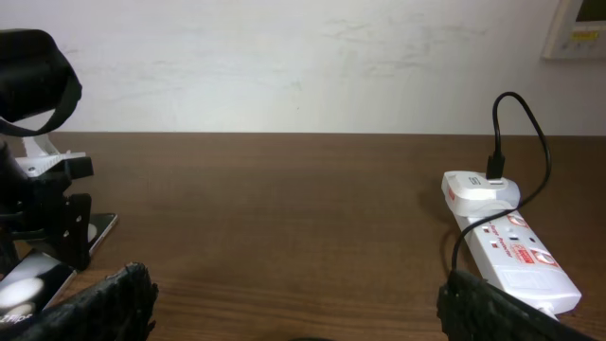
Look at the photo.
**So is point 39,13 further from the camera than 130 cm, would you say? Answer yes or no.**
no

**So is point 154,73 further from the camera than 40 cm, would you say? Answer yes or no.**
yes

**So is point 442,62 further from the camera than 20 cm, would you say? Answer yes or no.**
yes

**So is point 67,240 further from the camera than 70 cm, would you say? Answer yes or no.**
no

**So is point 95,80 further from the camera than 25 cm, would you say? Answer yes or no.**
yes

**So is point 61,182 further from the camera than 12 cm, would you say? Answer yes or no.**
yes

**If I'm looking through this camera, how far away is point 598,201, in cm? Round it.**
40 cm

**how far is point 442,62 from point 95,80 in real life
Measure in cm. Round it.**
68 cm

